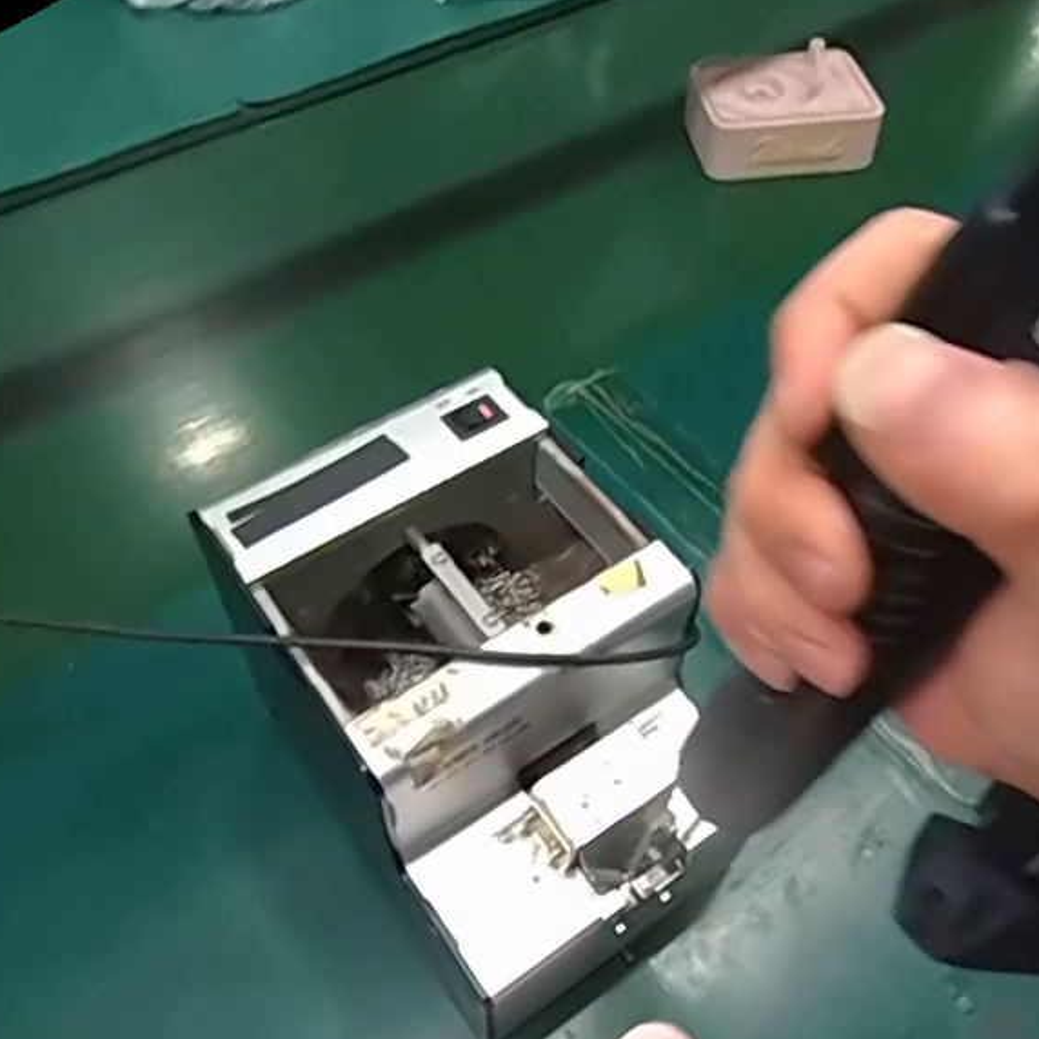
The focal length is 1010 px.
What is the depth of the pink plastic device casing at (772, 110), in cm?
75.1
